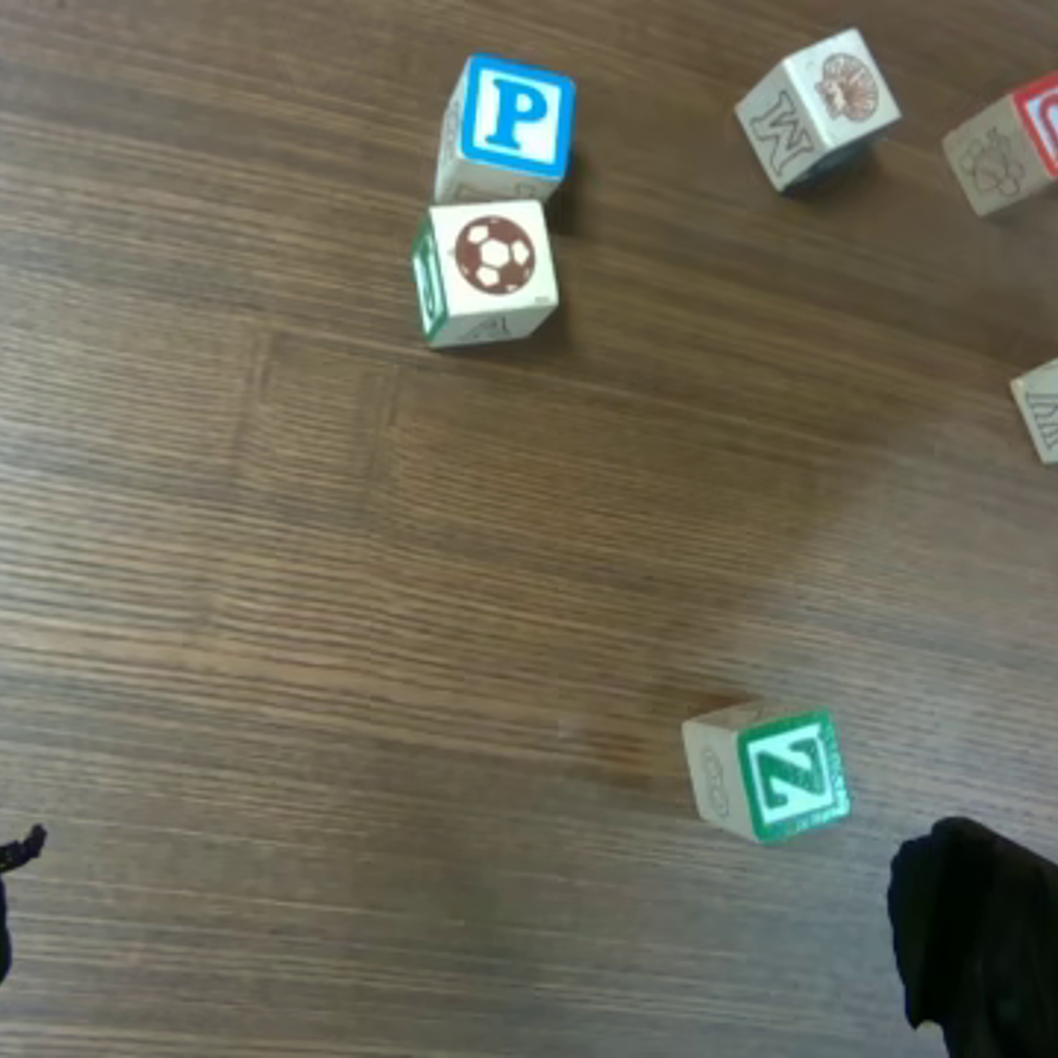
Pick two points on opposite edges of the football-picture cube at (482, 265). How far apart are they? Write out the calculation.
Physical span: about 3.5 cm
Opposite edges: (474, 204), (493, 338)
Apparent span = sqrt((493 - 474)^2 + (338 - 204)^2) = 135 px
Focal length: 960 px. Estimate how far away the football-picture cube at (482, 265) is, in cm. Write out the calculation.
Distance = focal length * physical span / apparent span = 960 * 3.5 / 135 = 24.9 cm
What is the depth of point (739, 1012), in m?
0.27
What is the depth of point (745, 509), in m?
0.29
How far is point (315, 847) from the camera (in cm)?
25.0
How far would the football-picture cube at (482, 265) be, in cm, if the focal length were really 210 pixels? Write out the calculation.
Distance = focal length * physical span / apparent span = 210 * 3.5 / 135 = 5.4 cm
